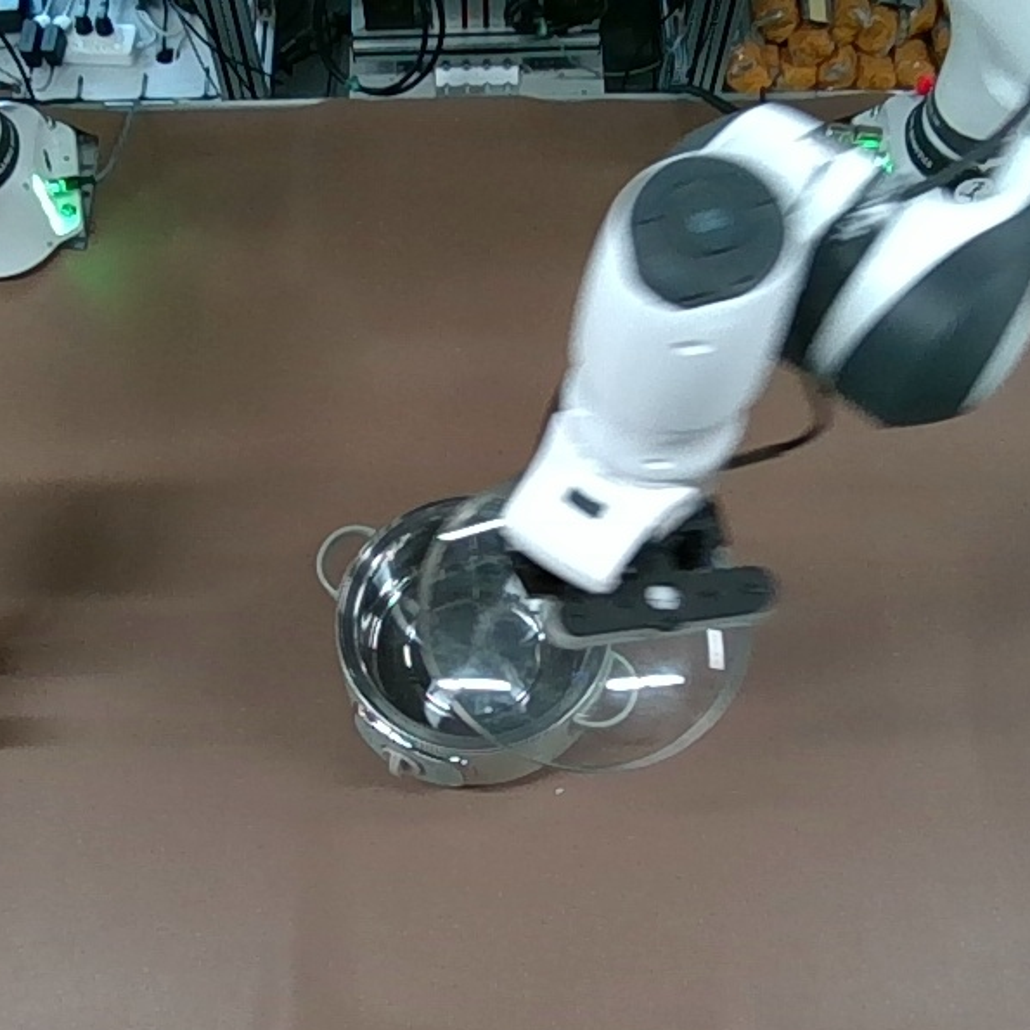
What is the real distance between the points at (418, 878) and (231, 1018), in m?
0.203
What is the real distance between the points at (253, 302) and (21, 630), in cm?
43.7
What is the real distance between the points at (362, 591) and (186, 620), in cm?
23.1
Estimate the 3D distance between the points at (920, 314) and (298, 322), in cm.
86.8
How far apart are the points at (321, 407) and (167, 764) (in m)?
0.407
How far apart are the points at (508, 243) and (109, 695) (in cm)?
65.2
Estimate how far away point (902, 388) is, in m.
0.498
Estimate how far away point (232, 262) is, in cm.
128.0
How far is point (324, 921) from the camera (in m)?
1.027
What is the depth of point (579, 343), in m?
0.506
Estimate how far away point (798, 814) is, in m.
1.049
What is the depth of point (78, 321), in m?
1.259
